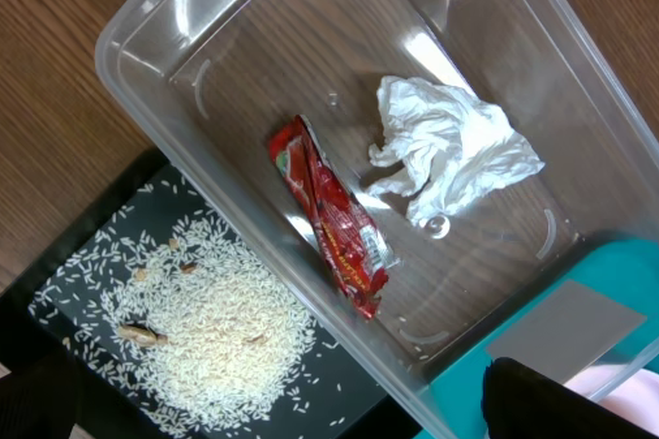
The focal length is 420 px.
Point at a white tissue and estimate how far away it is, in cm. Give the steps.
Position in the image: (466, 156)
Endpoints: (448, 215), (466, 91)
Size in the image = √((466 - 448)² + (215 - 91)²) = 125 px
True size ≈ 8.0 cm
Distance from the camera = focal length × true size / size in the image = 420 × 8.0 / 125 = 26.9 cm
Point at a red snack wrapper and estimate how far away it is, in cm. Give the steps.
Position in the image: (356, 252)
Endpoints: (287, 126), (376, 290)
Size in the image = √((376 - 287)² + (290 - 126)²) = 187 px
True size ≈ 12.8 cm
Distance from the camera = focal length × true size / size in the image = 420 × 12.8 / 187 = 28.7 cm
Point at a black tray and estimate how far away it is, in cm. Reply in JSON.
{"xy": [17, 340], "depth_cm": 29.4}
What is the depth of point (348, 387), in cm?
33.4
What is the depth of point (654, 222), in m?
0.31
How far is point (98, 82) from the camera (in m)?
0.28
